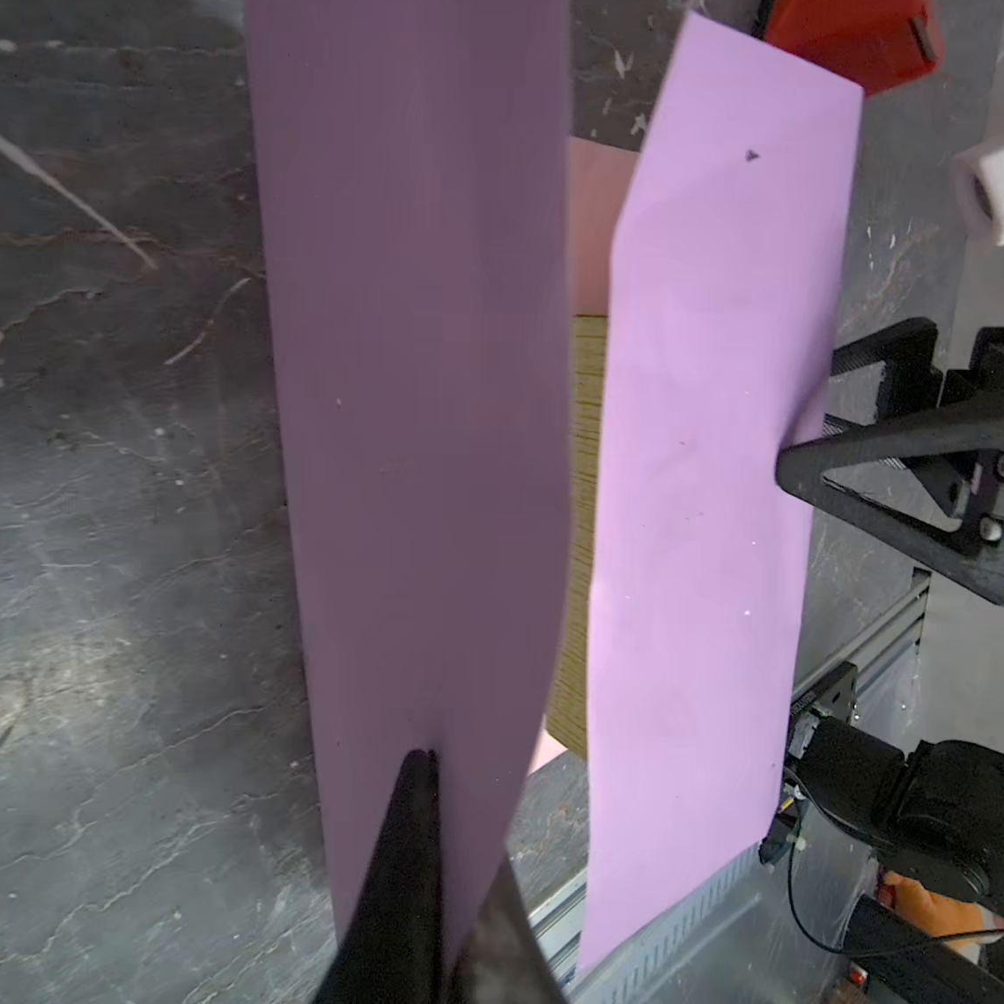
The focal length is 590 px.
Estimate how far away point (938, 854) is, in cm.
37.3
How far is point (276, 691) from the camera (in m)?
0.197
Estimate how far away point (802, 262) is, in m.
0.199
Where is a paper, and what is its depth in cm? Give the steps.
Pixel: (727, 246)
Opposite edges: (649, 919), (753, 40)
Span in pixels = sqrt((753 - 649)^2 + (919 - 40)^2) = 885 px
Actual span: about 27.5 cm
Depth = focal length * actual span / span in pixels = 590 * 27.5 / 885 = 18.3 cm
